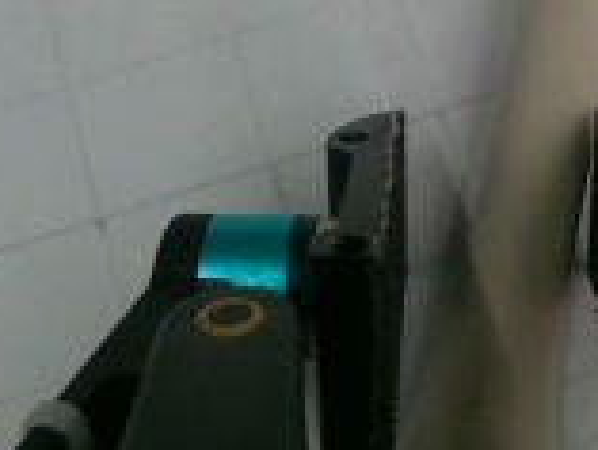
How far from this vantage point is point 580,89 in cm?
9.5

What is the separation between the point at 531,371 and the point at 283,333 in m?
0.040

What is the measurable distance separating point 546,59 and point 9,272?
0.251ft

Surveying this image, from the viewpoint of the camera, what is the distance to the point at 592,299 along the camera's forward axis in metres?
0.095

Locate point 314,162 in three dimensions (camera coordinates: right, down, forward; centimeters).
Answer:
(0.2, -0.9, 11.4)

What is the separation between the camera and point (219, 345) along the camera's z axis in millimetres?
64

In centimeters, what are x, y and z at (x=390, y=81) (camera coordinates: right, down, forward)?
(1.3, -2.0, 11.4)

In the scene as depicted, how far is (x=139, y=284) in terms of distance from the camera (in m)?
0.116

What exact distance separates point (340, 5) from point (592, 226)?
4.8 cm

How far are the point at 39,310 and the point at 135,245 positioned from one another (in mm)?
15

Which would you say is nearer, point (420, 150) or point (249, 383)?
point (249, 383)

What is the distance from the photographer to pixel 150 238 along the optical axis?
4.57 inches

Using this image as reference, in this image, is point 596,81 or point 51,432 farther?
point 596,81

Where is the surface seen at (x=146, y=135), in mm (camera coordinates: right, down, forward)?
(-21, -13, 118)

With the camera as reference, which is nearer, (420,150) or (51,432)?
(51,432)

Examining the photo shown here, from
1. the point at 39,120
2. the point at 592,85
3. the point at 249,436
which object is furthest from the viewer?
the point at 39,120

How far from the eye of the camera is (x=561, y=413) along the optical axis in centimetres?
9.8

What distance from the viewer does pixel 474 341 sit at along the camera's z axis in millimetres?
94

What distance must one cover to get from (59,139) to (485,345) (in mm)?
65

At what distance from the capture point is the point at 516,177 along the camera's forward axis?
0.095m

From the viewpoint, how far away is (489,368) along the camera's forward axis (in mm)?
93

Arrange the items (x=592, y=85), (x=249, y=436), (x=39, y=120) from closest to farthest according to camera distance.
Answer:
(x=249, y=436)
(x=592, y=85)
(x=39, y=120)
